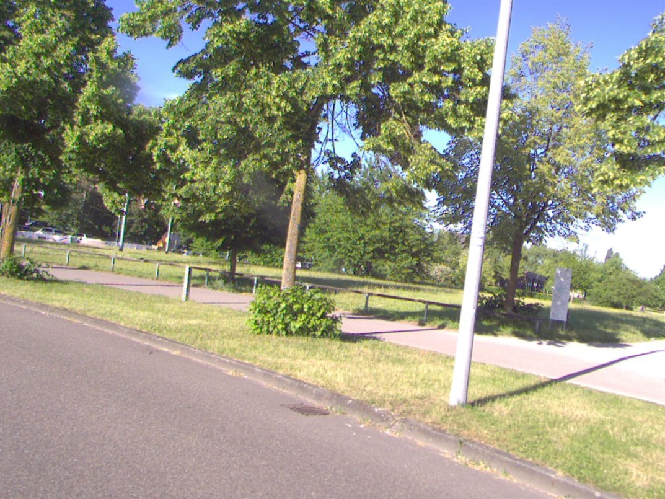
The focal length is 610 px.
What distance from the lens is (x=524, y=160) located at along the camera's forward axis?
49.3 ft

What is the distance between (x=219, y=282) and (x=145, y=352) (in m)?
13.6

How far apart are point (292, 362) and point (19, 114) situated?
37.0 ft

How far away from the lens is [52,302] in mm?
13305

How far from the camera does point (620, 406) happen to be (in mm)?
8381

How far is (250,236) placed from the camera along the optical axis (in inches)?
1009

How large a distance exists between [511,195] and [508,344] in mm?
4313

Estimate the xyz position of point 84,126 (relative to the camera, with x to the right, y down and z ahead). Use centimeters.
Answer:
(-633, -304, 1681)

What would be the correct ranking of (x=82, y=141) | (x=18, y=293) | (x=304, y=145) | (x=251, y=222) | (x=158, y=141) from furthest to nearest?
(x=251, y=222) → (x=158, y=141) → (x=82, y=141) → (x=18, y=293) → (x=304, y=145)

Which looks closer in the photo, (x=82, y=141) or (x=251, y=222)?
(x=82, y=141)

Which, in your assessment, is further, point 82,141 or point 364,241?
point 364,241

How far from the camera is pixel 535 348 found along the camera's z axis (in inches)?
564

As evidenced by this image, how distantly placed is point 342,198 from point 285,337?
3654 millimetres

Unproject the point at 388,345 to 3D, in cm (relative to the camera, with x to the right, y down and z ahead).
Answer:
(113, 185, 1211)

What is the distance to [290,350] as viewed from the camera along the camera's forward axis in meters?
9.94

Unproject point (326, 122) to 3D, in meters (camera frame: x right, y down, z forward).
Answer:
(-0.07, -2.06, 10.51)

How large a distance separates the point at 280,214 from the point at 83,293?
9146 mm

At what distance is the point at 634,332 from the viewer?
71.6ft

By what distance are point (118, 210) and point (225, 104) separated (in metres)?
8.08

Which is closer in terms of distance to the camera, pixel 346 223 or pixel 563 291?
pixel 563 291

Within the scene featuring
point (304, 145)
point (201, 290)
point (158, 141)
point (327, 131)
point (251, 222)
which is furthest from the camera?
point (251, 222)

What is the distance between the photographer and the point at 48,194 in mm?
29806

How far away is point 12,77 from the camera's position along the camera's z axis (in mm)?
15397
